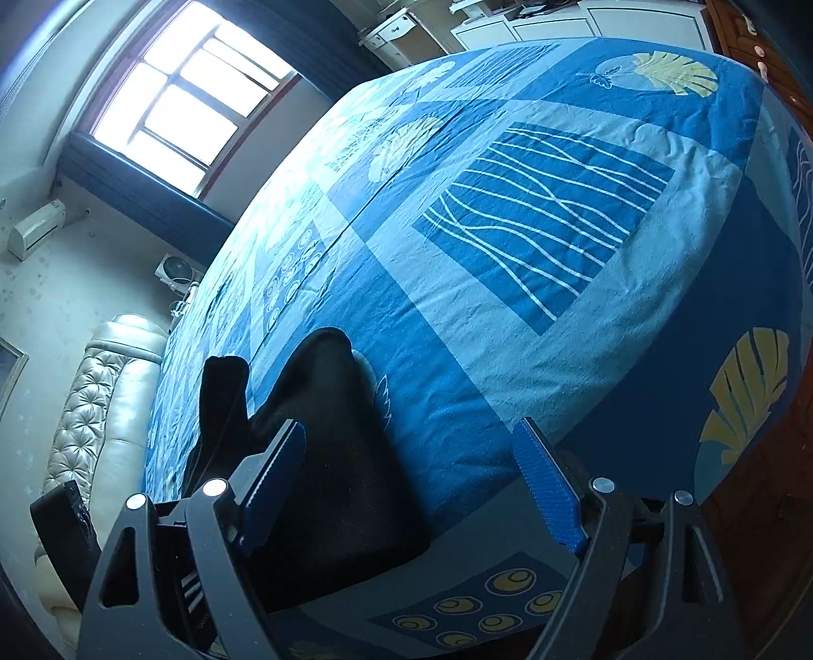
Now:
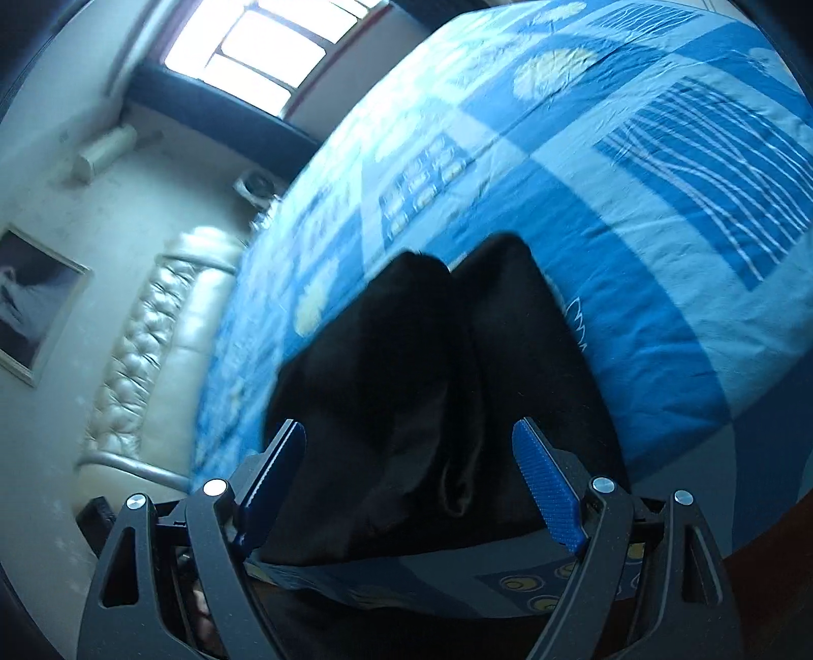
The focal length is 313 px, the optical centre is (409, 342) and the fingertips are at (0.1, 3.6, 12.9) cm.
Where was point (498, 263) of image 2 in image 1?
[311, 360]
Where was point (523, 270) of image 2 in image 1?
[333, 363]
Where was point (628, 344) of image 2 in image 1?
[423, 410]
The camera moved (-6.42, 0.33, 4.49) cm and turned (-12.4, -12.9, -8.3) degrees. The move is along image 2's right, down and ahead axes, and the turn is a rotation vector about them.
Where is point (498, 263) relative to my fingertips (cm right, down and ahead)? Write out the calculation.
Match in image 1: (311, 360)
Lens distortion: too large to triangulate
Estimated depth ≈ 17.1 cm
Right of the camera ≈ 5.1 cm
Down from the camera ≈ -4.5 cm
From the fingertips = (right, down, depth) − fingertips = (5.1, -4.5, 17.1) − (0.1, 3.6, 12.9) = (5.0, -8.1, 4.2) cm
Would the fingertips close on that exact spot? no
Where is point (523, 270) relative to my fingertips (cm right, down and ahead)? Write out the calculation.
Match in image 1: (333, 363)
Lens distortion: too large to triangulate
Estimated depth ≈ 16.2 cm
Right of the camera ≈ 6.3 cm
Down from the camera ≈ -3.9 cm
From the fingertips = (right, down, depth) − fingertips = (6.3, -3.9, 16.2) − (0.1, 3.6, 12.9) = (6.2, -7.5, 3.3) cm
Would the fingertips close on that exact spot? no
